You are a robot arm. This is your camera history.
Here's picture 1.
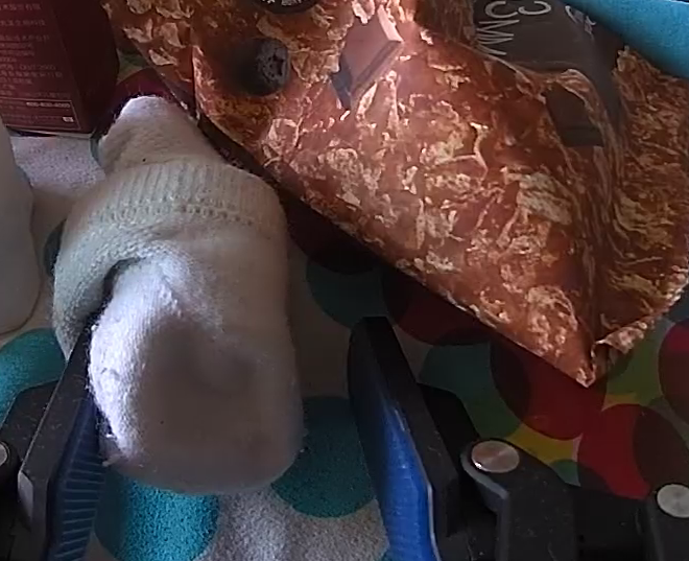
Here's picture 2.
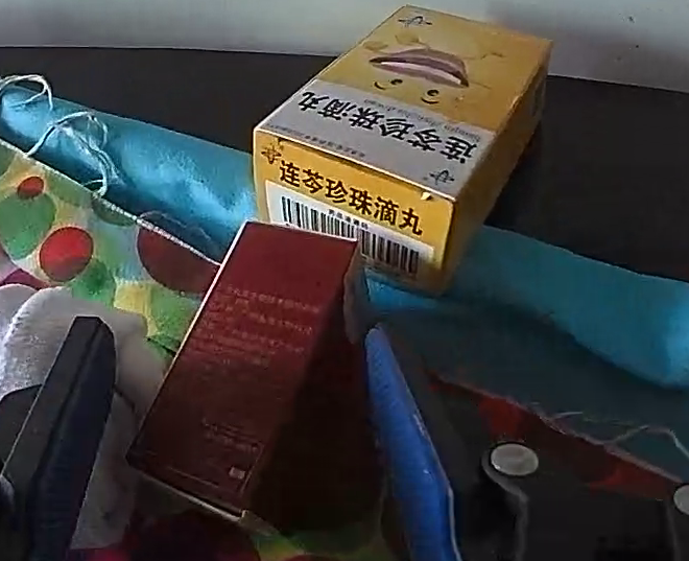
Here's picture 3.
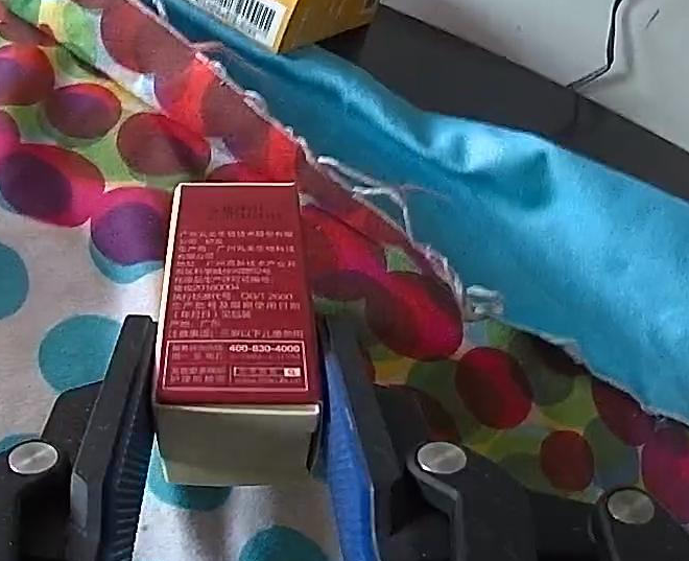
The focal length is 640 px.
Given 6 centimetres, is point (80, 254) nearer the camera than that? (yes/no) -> no
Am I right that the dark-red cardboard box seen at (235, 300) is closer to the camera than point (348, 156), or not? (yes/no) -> yes
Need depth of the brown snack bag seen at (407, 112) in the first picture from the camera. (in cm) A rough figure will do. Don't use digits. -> ten centimetres
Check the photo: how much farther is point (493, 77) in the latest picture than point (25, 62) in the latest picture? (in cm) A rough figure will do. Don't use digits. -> nine centimetres
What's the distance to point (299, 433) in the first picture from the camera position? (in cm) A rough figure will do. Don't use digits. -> ten centimetres
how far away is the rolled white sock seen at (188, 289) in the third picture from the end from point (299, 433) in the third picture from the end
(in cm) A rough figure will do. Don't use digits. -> three centimetres
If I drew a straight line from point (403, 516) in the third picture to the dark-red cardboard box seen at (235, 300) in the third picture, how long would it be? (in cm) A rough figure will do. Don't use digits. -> six centimetres
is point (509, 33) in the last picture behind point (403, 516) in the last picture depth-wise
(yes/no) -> yes
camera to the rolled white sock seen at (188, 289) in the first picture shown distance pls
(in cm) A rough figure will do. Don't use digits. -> nine centimetres
